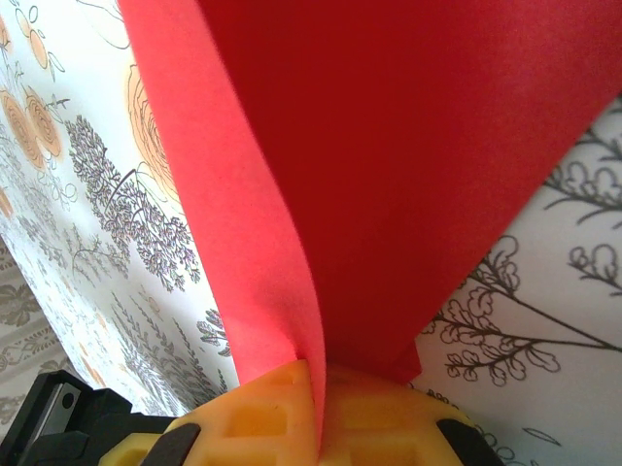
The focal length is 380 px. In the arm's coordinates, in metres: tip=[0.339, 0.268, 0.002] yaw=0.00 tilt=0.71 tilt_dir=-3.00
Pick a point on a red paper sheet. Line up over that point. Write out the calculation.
Red paper sheet: pixel (392, 121)
Going straight down, the gripper lands at: (320, 375)
Error right in the image ≈ 0.017 m
Error up in the image ≈ 0.065 m
Image right, in the arm's axes = (cos(yaw), sin(yaw)) = (cos(0.00), sin(0.00)) = (1.000, 0.000)
Image up, in the arm's axes = (-sin(yaw), cos(yaw)) = (0.000, 1.000)
Move = error right × image right + error up × image up = 0.017 × (1.000, 0.000) + 0.065 × (0.000, 1.000) = (0.017, 0.065) m
Target = tip + move = (0.339, 0.268) + (0.017, 0.065) = (0.356, 0.333) m
Length of the move = √(0.017² + 0.065²) = 0.067 m
Lined up before the move (within 0.02 m)? 0.067 ≥ 0.02, so no
